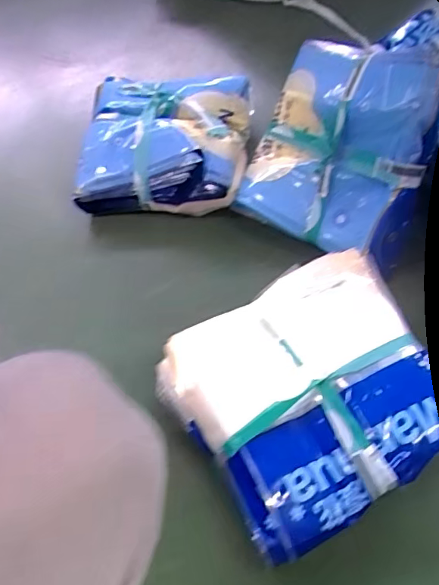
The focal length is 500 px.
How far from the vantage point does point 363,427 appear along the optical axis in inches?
17.87

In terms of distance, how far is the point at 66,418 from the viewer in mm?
224

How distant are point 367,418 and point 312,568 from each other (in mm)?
143

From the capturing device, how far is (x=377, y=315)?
1.727 feet

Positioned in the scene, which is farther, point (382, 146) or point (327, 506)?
point (382, 146)

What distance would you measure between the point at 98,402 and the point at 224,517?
0.955 ft

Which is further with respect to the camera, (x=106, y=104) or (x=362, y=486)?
(x=106, y=104)

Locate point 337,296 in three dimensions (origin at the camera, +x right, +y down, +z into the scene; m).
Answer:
(0.124, 0.004, 0.526)

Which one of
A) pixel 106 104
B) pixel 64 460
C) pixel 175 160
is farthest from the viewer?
pixel 106 104

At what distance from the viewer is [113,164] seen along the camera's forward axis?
2.122 ft

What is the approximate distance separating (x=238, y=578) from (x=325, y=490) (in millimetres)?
113

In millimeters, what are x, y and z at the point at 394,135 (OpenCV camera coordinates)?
(176, -158, 502)

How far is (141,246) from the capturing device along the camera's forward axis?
2.153 feet

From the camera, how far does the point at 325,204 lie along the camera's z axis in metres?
0.576

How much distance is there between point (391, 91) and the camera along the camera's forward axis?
0.495m

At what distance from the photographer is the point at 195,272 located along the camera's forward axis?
2.032ft

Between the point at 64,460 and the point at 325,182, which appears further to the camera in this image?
the point at 325,182

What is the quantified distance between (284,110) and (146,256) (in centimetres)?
25.0

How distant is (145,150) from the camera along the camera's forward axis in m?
0.617

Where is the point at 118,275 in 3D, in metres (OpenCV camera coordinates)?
(-0.128, -0.021, 0.637)

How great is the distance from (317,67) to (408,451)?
0.428m

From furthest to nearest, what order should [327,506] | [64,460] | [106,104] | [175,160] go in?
1. [106,104]
2. [175,160]
3. [327,506]
4. [64,460]

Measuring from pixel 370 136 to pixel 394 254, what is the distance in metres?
0.132
